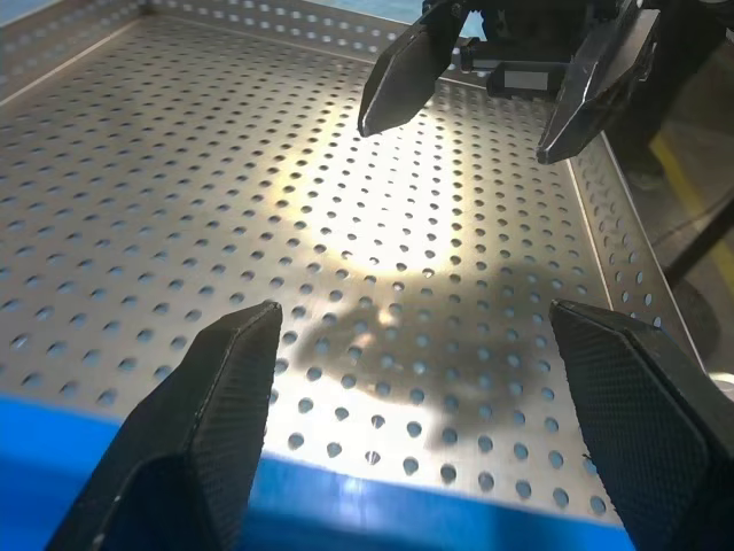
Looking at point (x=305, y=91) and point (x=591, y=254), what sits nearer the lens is point (x=591, y=254).
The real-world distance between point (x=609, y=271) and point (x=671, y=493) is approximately 22.8 cm.
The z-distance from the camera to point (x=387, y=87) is 16.6 cm.
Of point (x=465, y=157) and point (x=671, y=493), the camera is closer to point (x=671, y=493).
